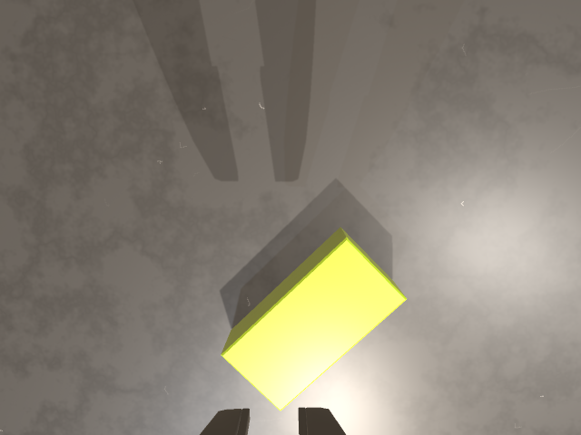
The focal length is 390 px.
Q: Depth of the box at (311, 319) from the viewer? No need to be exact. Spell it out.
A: seven inches
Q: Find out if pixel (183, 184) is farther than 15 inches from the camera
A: nope
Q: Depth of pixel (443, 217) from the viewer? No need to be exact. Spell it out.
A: seven inches
